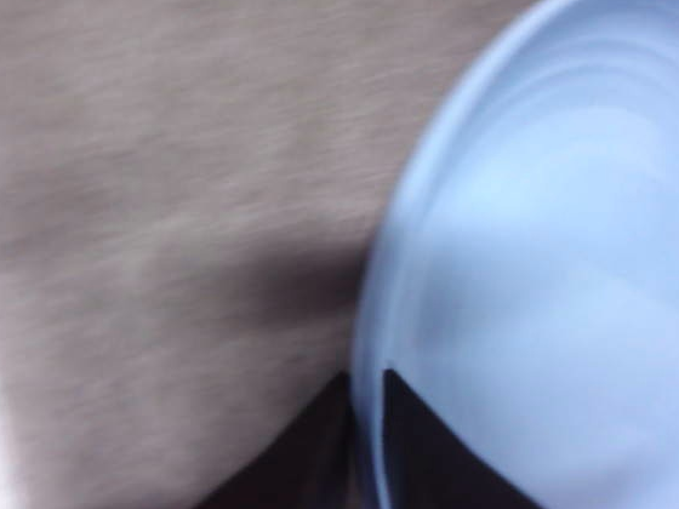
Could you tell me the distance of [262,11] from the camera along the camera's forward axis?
0.134m

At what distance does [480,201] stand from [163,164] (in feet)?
0.263

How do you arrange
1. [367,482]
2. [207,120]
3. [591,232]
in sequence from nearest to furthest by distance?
[367,482] < [207,120] < [591,232]

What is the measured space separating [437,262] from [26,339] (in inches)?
3.76

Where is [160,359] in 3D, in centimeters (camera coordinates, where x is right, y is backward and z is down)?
(-4.2, -13.0, 2.5)

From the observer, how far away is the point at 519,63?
0.475 feet

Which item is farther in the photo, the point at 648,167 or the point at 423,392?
the point at 648,167

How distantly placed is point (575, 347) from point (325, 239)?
84 mm

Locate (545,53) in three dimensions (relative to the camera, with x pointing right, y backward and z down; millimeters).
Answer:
(55, -145, -54)

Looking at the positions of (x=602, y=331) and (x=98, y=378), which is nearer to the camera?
(x=98, y=378)

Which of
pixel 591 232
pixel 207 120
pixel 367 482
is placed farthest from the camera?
pixel 591 232

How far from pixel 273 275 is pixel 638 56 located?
0.121 meters

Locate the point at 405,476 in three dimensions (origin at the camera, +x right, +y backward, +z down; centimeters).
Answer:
(1.1, -8.8, 3.6)

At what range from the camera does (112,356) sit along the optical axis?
0.127 m

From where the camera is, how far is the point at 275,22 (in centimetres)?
13.5

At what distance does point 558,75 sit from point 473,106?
2.8 cm

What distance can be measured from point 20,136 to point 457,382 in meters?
0.118

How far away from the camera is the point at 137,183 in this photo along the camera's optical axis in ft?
0.416

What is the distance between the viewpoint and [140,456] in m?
0.130

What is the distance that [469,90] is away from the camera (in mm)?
153

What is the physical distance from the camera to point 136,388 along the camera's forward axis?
5.08 inches

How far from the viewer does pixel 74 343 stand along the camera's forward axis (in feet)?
0.408
